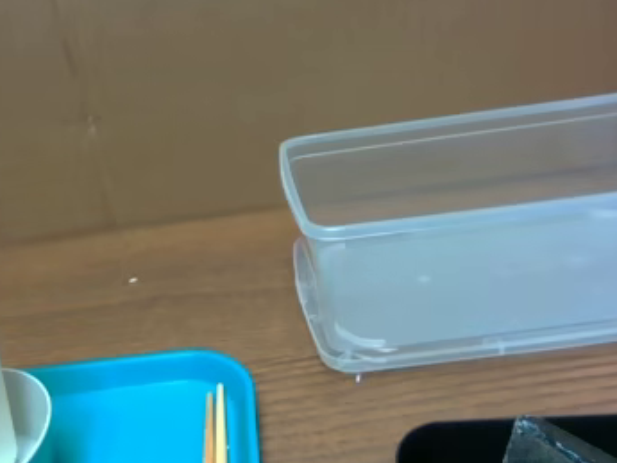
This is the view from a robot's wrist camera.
**Question:** I'm trying to figure out if pixel (174, 92) or pixel (347, 324) is closer to the camera. Which?
**Answer:** Pixel (347, 324).

**Question:** For this image, determine the depth of pixel (97, 218). Use cm.
**Answer:** 61.9 cm.

**Question:** Report the depth value at pixel (440, 361). Use cm.
**Answer:** 39.0 cm.

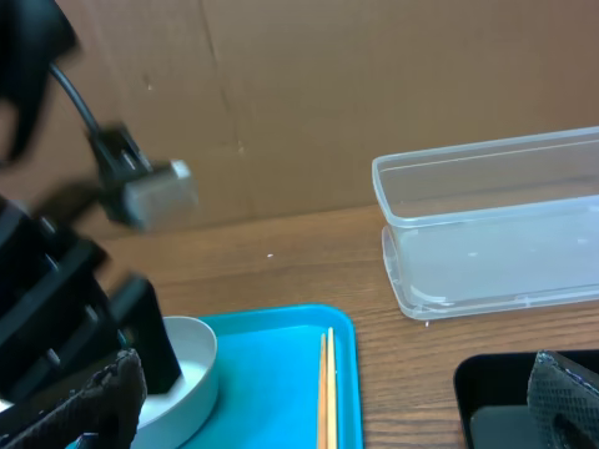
**Question:** For this image, determine the depth of pixel (595, 145). Use cm.
**Answer:** 44.3 cm.

**Question:** Report the depth value at pixel (194, 242). Use cm.
**Answer:** 62.4 cm.

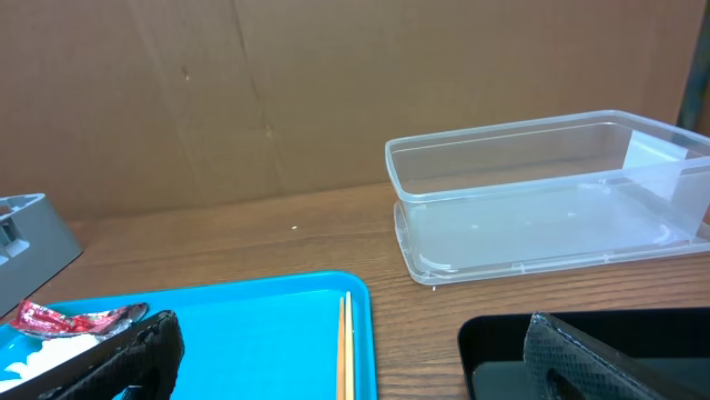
**Question:** For this image, determine the depth of pixel (281, 278). Use cm.
**Answer:** 40.2 cm.

**Question:** Report the depth value at pixel (282, 249). Use cm.
**Answer:** 48.6 cm.

